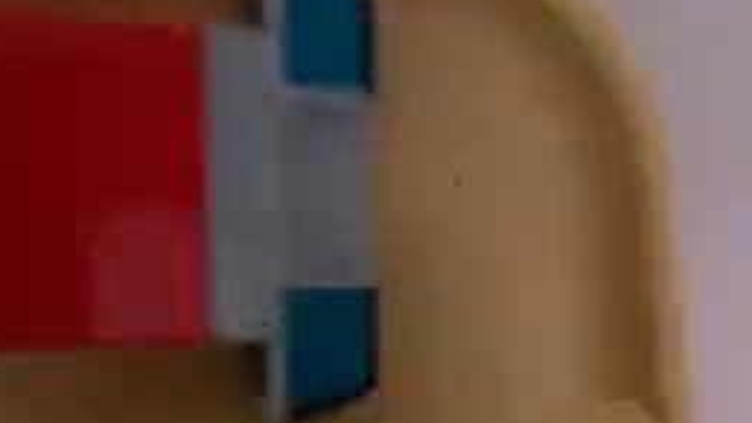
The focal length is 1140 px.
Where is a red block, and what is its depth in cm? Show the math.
Position in the image: (51, 223)
Edges: (48, 16), (48, 348)
Apparent size = 348 - 16 = 332 px
Real size ≈ 3.1 cm
Distance = focal length * real size / apparent size = 1140 * 3.1 / 332 = 10.6 cm
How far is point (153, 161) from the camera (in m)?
0.112
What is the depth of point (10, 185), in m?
0.106
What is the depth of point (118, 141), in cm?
11.0
